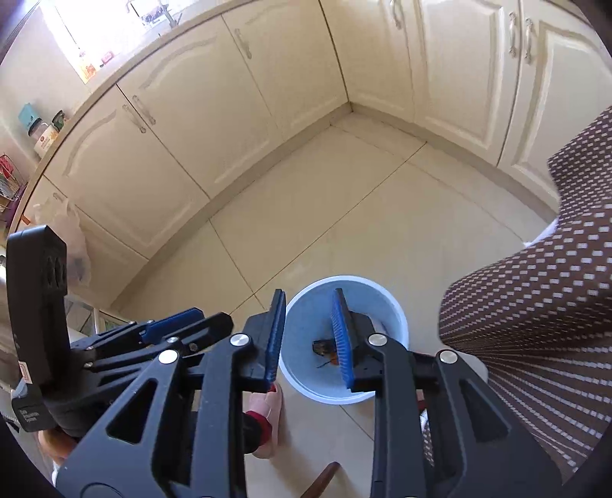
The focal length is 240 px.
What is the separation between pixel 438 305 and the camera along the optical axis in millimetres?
588

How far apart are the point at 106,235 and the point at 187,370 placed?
1046 millimetres

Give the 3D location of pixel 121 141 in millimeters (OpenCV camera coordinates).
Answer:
(-658, -335, 589)

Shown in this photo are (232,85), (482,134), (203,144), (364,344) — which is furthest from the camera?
(203,144)

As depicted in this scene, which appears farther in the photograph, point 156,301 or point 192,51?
point 156,301

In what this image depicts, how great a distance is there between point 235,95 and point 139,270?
0.91 meters

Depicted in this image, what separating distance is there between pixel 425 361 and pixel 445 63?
0.88m

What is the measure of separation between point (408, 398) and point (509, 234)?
87.4 cm

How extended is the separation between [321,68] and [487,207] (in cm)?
92.8

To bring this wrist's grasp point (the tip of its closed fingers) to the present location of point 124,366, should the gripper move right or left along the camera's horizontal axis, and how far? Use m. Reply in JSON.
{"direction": "left", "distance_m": 0.100}

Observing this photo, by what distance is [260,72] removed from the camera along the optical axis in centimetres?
76.4

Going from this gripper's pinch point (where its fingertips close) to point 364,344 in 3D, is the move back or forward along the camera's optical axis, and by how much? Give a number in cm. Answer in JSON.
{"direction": "back", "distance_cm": 5.1}

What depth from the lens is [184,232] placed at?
100.5 cm

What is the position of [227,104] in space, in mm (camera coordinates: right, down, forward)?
(-311, -508, 775)

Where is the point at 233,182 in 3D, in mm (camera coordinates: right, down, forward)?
(-338, -246, 1023)

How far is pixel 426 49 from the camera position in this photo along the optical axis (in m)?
0.54

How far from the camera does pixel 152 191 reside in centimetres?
79.1

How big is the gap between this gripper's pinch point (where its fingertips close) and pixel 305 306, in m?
0.37

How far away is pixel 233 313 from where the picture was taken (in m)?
0.78

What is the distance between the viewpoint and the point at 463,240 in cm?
65.6

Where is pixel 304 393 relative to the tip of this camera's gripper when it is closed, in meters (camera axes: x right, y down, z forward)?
(-0.007, 0.243, 0.223)

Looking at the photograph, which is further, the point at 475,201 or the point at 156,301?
the point at 156,301

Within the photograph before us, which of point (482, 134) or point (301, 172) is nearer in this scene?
point (482, 134)

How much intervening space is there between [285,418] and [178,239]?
884 millimetres

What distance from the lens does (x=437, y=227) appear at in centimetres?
71.0

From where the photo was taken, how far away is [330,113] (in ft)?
3.64

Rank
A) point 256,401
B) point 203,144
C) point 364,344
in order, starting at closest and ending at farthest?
point 364,344
point 256,401
point 203,144
